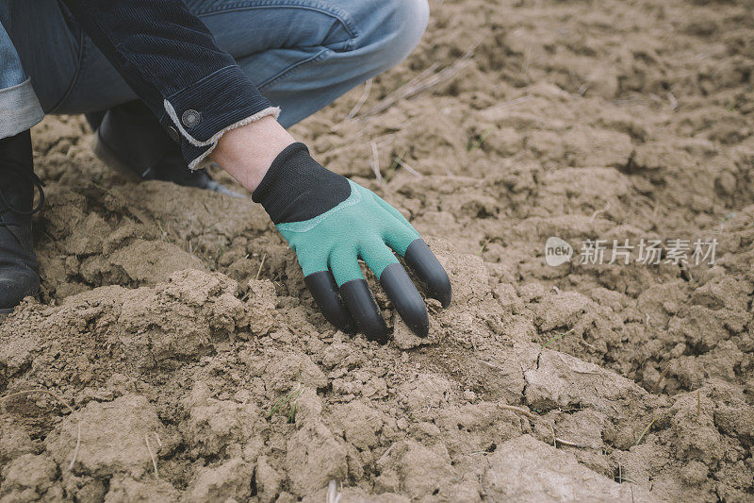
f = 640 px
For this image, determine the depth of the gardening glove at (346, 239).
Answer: 0.583 metres
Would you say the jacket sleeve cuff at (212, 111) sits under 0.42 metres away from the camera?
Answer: no
